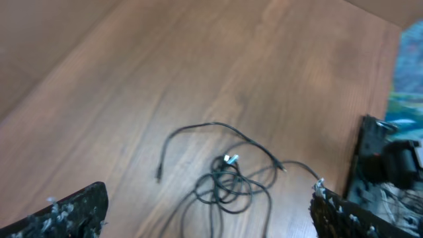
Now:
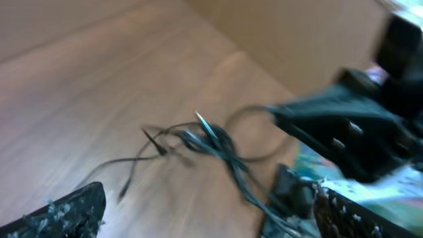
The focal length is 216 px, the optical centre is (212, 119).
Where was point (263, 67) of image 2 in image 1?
out of view
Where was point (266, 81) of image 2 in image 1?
[335, 10]
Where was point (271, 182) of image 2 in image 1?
[355, 140]
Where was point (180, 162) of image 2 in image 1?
[238, 136]
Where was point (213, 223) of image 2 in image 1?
[286, 197]
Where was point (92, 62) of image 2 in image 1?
[128, 46]
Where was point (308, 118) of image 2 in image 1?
moved
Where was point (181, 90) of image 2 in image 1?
[226, 51]
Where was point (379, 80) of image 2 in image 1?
moved
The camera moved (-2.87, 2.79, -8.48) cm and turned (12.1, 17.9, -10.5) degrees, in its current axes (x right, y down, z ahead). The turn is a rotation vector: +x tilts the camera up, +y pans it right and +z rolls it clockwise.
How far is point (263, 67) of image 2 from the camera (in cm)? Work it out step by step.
Same point in image 1: out of view, so can't triangulate
Depth ≈ 98.9 cm
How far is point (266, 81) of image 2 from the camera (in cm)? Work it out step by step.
Same point in image 1: (335, 10)
Lens distortion: small
Corrected for the turn = (335, 10) rotated by (-12.1, -17.9, 10.5) degrees = (263, 85)
Shift in y = 85 - 81 = 4 px, too small to triangulate
Depth ≈ 95.3 cm
